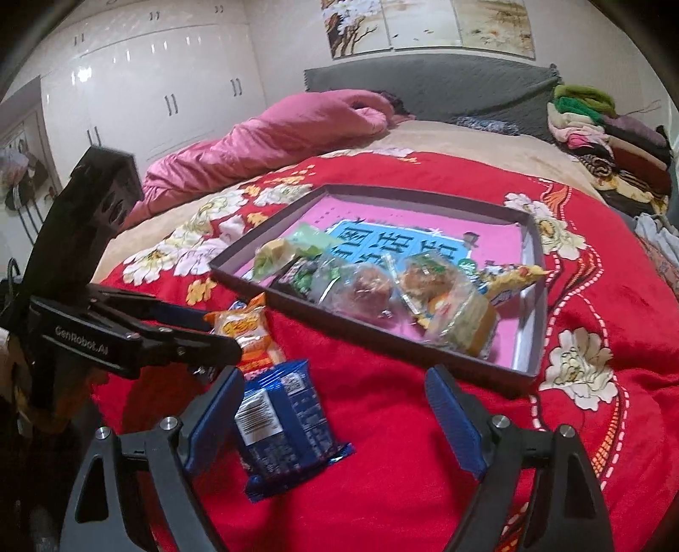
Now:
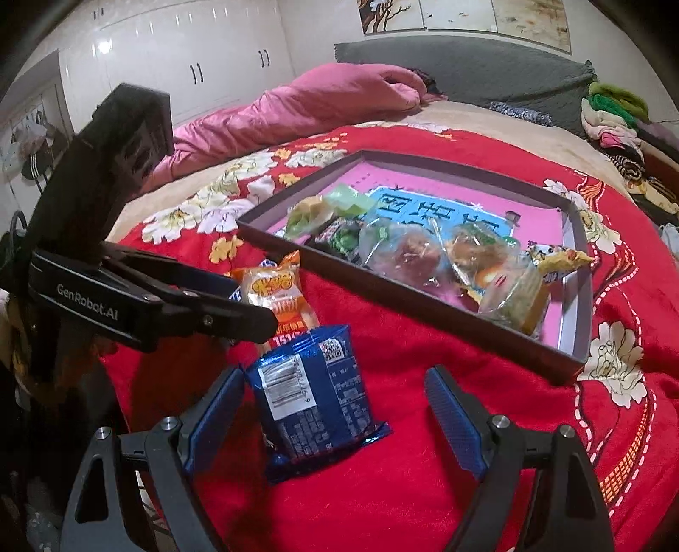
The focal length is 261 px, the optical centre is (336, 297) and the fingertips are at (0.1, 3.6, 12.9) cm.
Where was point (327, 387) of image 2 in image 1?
[291, 415]
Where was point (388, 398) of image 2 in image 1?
[350, 421]
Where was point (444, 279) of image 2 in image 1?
[399, 309]
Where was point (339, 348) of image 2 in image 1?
[299, 381]
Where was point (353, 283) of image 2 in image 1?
[313, 320]
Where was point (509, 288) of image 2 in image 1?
[453, 315]
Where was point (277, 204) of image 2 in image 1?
[245, 246]
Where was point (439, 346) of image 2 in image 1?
[394, 372]
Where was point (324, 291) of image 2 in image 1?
[288, 328]
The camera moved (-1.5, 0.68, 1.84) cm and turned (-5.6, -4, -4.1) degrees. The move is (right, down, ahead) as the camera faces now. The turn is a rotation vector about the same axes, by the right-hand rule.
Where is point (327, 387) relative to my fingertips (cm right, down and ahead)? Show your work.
In image 1: (291, 415)
Lens distortion: too large to triangulate
Depth ~ 11.7 cm
Right of the camera ~ -0.5 cm
Down from the camera ~ 4.2 cm
From the fingertips = (right, down, depth) - fingertips = (-0.5, 4.2, 11.7) - (0.1, 3.6, 12.9) = (-0.6, 0.6, -1.2) cm
Between the fingers? yes
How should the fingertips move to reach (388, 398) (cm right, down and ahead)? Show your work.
In image 1: (350, 421)
Lens distortion: too large to triangulate
Depth ~ 13.3 cm
Right of the camera ~ 2.8 cm
Down from the camera ~ 5.5 cm
From the fingertips = (right, down, depth) - fingertips = (2.8, 5.5, 13.3) - (0.1, 3.6, 12.9) = (2.7, 1.9, 0.4) cm
Between the fingers? no
